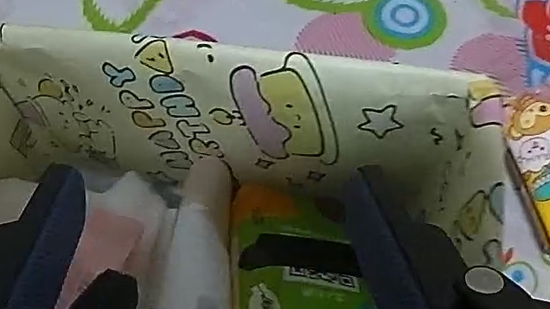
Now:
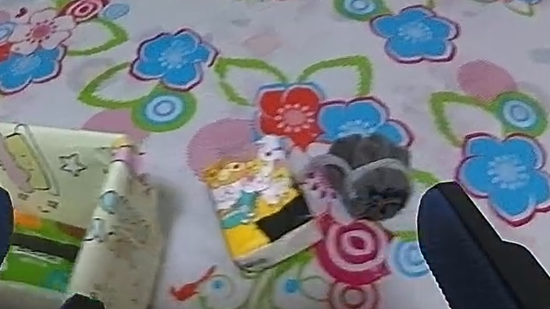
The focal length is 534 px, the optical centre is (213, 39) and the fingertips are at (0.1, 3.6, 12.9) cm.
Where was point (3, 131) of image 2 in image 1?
[259, 64]
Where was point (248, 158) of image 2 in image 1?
out of view
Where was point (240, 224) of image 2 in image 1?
out of view
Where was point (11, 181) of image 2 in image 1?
[251, 141]
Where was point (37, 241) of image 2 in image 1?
[308, 248]
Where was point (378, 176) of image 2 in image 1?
out of view
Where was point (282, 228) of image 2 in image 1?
out of view
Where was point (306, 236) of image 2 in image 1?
out of view
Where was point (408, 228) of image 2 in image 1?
out of view
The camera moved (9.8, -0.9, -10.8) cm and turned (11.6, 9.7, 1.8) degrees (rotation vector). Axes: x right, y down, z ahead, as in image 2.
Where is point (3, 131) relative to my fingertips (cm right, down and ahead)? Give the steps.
In image 1: (259, 64)
Lens distortion: too large to triangulate
Depth ≈ 26.1 cm
Right of the camera ≈ -11.0 cm
Down from the camera ≈ 4.8 cm
Offset = (right, down, depth) - fingertips = (-11.0, 4.8, 26.1) - (0.1, 3.6, 12.9) = (-11.1, 1.2, 13.2) cm
Between the fingers? no
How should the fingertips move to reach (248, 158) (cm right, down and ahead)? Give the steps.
In image 1: out of view, so can't triangulate
Depth ≈ 32.6 cm
Right of the camera = (x - centre x) · depth / focal length = (248 - 213) · 32.6 / 534 = 2.1 cm
Down from the camera = (y - centre y) · depth / focal length = (158 - 39) · 32.6 / 534 = 7.3 cm
Offset = (right, down, depth) - fingertips = (2.1, 7.3, 32.6) - (0.1, 3.6, 12.9) = (2.0, 3.7, 19.7) cm
Between the fingers? no
